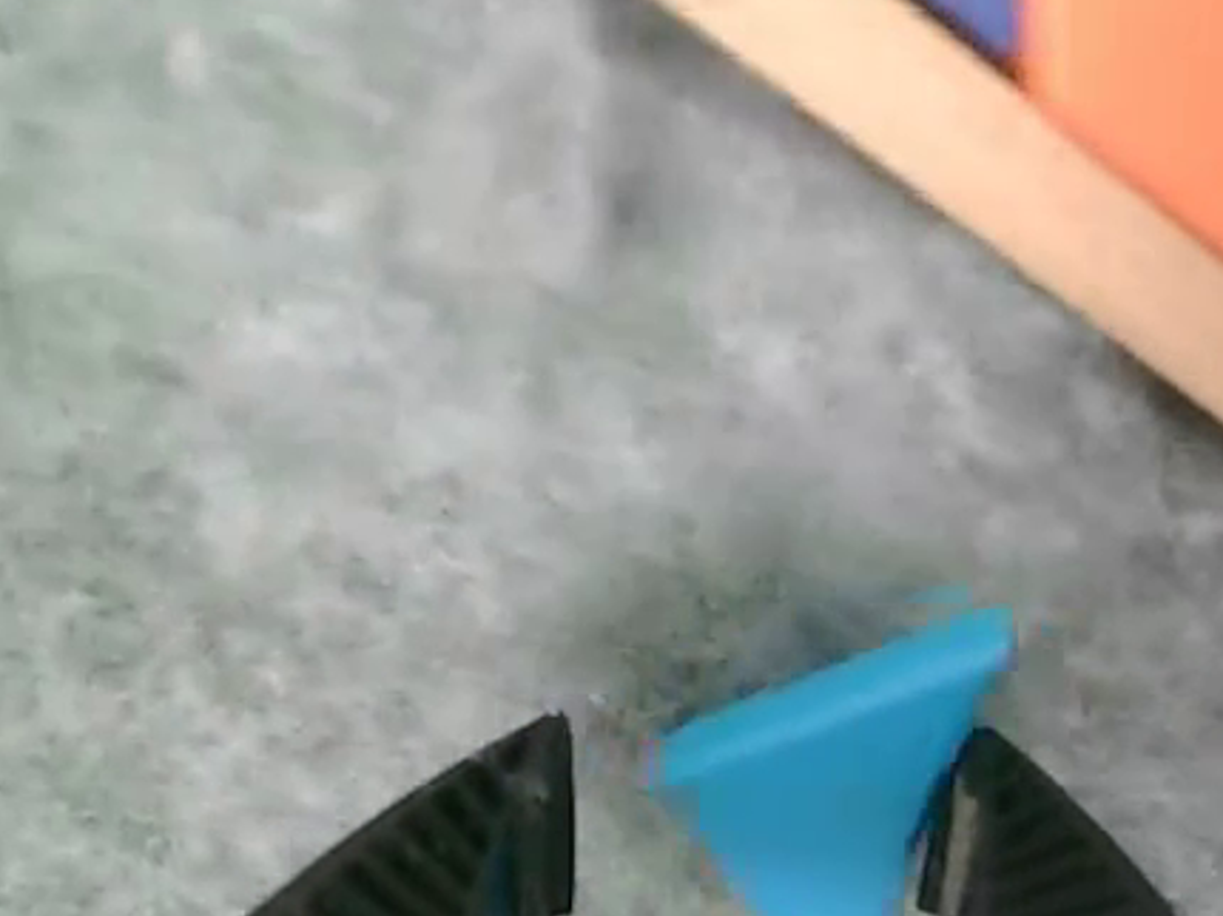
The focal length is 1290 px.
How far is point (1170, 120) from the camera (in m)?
0.10
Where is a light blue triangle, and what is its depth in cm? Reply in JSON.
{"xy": [843, 772], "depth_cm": 11.6}
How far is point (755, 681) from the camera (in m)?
0.12
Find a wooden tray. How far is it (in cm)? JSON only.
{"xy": [1082, 229], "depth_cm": 9.9}
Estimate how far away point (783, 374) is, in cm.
11.1
